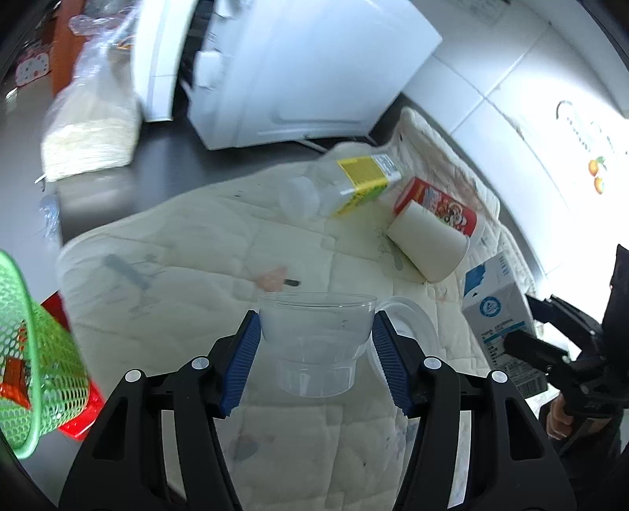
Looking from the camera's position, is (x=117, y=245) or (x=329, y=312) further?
(x=117, y=245)

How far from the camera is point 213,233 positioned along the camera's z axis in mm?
185

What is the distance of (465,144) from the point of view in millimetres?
343

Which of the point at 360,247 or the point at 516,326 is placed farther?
the point at 360,247

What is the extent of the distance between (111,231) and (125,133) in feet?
0.315

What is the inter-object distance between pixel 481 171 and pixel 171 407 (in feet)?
1.604

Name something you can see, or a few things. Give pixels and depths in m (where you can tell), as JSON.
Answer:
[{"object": "clear lid", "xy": [416, 326]}, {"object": "clear plastic cup", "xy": [316, 353]}, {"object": "yellow label", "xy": [357, 182], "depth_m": 0.221}, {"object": "quilted cloth", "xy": [188, 283], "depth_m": 0.156}, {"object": "red printed cup", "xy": [444, 204], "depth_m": 0.279}, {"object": "white paper cup", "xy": [428, 244], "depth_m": 0.241}]

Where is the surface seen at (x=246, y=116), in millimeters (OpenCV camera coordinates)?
(-70, -137, 206)

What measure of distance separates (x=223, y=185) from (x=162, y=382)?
19.1 cm

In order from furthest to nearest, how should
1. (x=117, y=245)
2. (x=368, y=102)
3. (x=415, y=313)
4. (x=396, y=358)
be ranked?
(x=368, y=102) > (x=415, y=313) > (x=117, y=245) > (x=396, y=358)

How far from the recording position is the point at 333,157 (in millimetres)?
306

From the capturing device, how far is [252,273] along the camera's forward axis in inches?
7.26

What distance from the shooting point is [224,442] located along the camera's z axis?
0.113 m

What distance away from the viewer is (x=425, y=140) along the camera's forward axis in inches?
12.28

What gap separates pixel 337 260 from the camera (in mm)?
232

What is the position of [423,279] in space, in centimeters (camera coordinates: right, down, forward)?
(13.4, 3.1, 28.3)

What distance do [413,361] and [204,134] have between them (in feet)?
0.867

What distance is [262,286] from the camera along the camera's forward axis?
0.184 metres
